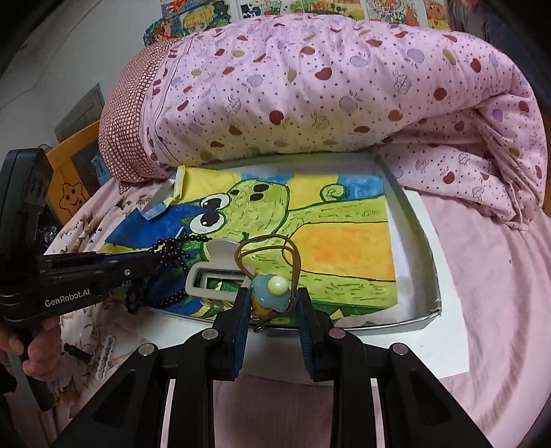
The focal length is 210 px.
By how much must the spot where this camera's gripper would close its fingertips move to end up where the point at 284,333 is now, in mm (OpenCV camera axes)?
(9, 39, 31)

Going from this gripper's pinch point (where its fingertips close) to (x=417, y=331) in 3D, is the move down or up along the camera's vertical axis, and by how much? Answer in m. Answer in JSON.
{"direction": "down", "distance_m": 0.039}

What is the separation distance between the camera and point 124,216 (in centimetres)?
34.7

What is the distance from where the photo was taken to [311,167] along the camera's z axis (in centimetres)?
30.0

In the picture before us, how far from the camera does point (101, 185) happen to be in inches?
46.98

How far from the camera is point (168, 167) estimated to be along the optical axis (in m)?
0.333

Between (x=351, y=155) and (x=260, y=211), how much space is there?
0.158 meters

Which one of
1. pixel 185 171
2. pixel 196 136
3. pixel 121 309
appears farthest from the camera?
pixel 185 171

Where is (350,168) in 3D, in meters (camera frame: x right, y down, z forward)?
(0.115, -0.105, 0.282)

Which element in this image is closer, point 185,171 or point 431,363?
point 431,363

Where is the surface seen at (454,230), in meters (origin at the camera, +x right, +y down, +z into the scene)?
(0.223, -0.011, 0.188)

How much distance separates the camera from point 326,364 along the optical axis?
6.8 centimetres

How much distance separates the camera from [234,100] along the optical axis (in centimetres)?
21.2

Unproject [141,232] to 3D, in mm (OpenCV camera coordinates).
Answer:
(-192, -11, 268)

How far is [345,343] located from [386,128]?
0.783ft

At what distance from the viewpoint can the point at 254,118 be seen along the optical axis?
0.222 meters

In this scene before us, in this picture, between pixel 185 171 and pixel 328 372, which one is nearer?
pixel 328 372

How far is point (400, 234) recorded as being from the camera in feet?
0.656

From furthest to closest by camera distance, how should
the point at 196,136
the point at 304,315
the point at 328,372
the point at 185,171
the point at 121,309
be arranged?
the point at 185,171 → the point at 196,136 → the point at 121,309 → the point at 304,315 → the point at 328,372

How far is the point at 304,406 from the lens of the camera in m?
0.115

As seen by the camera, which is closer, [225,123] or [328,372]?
[328,372]

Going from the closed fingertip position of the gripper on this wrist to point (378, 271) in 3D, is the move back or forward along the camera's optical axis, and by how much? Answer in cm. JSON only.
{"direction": "forward", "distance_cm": 4.6}

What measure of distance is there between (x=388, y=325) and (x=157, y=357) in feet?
0.420

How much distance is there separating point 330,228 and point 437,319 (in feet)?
0.486

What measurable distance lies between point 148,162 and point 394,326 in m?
0.437

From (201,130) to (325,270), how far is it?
9.36 inches

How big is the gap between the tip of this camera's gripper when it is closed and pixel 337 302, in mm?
64
